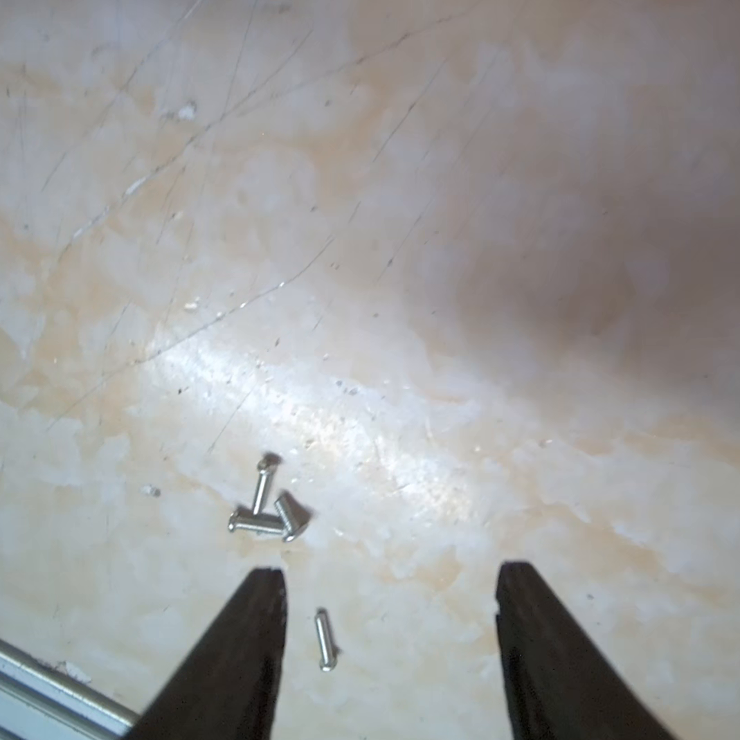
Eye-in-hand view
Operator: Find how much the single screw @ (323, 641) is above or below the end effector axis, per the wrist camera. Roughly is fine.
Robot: down 11 centimeters
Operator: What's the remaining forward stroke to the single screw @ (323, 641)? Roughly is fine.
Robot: 6 centimeters
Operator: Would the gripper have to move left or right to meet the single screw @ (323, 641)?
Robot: left
